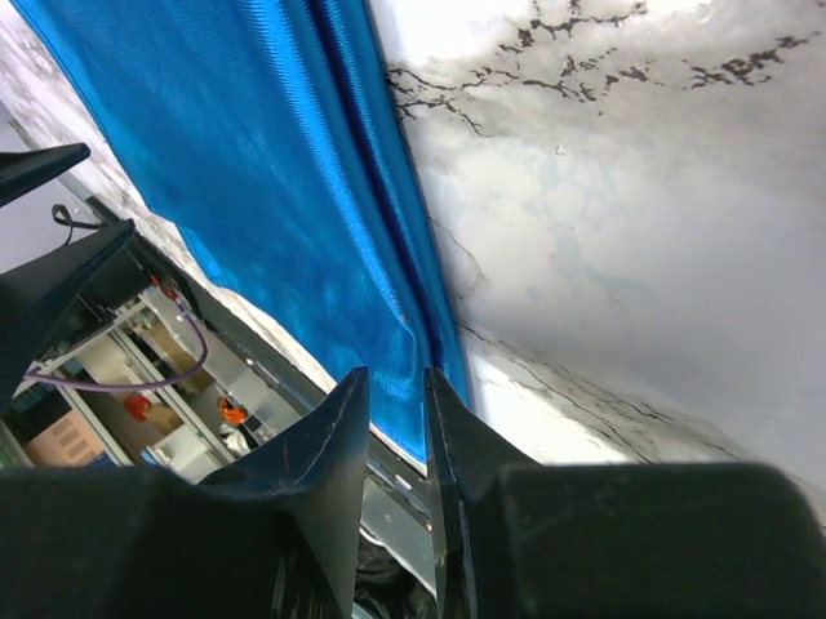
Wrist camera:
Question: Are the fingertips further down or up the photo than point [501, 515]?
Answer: Up

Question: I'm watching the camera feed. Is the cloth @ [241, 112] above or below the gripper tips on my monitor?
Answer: Above

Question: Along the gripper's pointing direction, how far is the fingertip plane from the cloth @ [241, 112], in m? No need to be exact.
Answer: Approximately 0.07 m

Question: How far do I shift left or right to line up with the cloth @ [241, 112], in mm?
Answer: Left 48 mm

